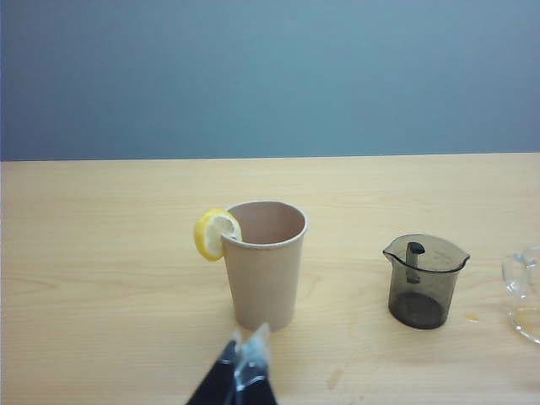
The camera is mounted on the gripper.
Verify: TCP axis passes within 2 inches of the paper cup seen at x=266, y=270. no
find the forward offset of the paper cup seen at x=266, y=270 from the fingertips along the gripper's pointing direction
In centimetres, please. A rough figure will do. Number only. 16
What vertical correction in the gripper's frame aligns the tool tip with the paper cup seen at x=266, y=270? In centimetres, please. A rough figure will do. down by 10
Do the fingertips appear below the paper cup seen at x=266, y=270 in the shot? yes
